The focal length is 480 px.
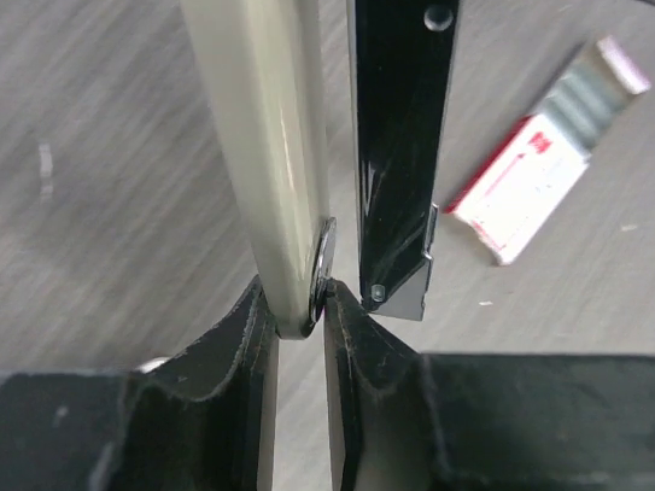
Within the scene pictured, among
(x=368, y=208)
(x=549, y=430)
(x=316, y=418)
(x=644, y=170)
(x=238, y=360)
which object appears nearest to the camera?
(x=549, y=430)

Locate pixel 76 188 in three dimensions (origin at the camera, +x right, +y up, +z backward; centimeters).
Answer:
(-10.7, 2.4, -19.6)

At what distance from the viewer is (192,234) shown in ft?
0.68

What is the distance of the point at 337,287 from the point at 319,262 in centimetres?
1.2

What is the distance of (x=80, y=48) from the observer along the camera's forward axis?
193 millimetres

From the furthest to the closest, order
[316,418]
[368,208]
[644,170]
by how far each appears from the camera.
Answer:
[644,170]
[316,418]
[368,208]

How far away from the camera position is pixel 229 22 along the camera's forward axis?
6.2cm

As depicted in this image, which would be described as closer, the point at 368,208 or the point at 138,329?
the point at 368,208

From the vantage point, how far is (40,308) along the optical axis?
19.4 cm

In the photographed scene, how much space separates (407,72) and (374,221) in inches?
1.61

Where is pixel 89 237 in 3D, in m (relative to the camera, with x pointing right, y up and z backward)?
(-0.102, 0.004, -0.198)

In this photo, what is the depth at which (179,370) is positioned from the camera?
7.7 centimetres

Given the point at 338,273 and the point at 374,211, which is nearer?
the point at 374,211

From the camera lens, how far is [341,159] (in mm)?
221

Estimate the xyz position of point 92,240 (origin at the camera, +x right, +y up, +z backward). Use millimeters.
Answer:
(-101, 2, -198)

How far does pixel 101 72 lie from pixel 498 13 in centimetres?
19.4

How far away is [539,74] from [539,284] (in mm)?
109

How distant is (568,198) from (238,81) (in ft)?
0.76

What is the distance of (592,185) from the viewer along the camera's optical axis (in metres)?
0.26

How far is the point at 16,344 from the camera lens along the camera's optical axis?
0.19 m

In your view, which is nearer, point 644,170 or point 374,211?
point 374,211

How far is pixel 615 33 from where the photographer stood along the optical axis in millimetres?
256
